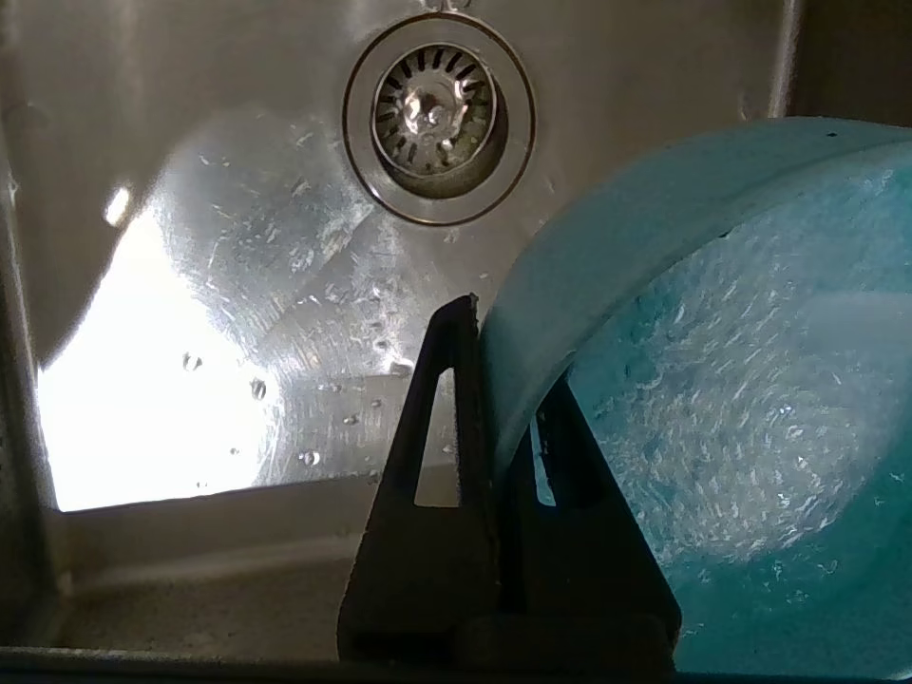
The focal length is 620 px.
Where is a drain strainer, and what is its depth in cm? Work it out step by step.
Location: (437, 117)
Opposite edges: (345, 139), (530, 102)
Apparent span = √((530 − 345)² + (139 − 102)²) = 189 px
True span ≈ 11.4 cm
Depth = focal length × true span ÷ apparent span = 620 × 11.4 ÷ 189 = 37.4 cm
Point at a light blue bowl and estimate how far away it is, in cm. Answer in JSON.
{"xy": [817, 462], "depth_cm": 16.4}
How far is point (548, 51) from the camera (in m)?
0.368
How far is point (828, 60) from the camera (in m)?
0.376
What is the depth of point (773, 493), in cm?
16.6
